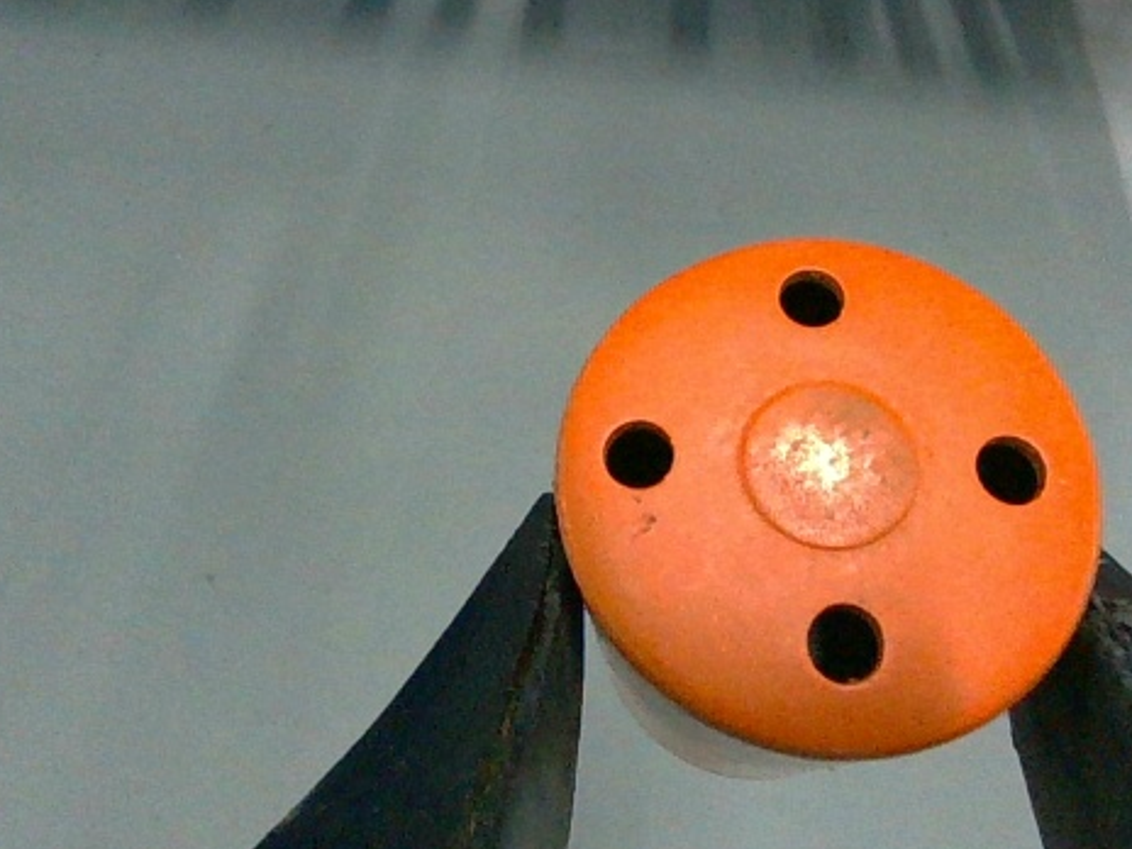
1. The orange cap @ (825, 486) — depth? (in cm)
7.4
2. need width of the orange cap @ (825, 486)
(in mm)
42
